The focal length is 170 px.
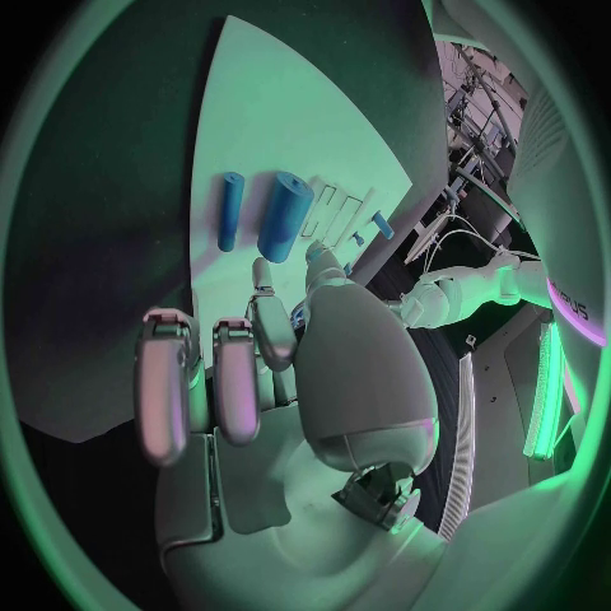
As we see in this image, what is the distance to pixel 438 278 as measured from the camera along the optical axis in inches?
13.81

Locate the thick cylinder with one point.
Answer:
[285, 217]

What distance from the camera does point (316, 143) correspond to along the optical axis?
120 mm

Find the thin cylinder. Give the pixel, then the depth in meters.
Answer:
(231,209), 0.105 meters

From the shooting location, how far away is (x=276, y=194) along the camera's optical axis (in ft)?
0.382

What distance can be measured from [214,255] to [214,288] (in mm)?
40

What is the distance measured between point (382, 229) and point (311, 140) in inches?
7.88

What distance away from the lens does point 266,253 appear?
0.484 ft

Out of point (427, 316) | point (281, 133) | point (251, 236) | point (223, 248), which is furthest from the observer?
point (427, 316)

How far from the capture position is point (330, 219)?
189mm

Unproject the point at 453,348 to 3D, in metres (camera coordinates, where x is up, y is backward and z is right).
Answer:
(-0.534, -1.973, 2.346)

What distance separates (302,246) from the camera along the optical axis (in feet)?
0.729

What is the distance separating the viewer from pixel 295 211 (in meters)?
0.121

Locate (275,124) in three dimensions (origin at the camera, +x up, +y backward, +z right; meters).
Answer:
(0.099, -0.092, -0.017)

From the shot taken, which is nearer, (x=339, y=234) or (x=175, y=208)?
(x=175, y=208)

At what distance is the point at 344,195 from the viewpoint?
0.168 m

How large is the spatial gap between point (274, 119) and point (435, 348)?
7.784 ft

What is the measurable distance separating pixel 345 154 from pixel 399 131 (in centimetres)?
10.1

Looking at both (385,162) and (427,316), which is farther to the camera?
(427,316)
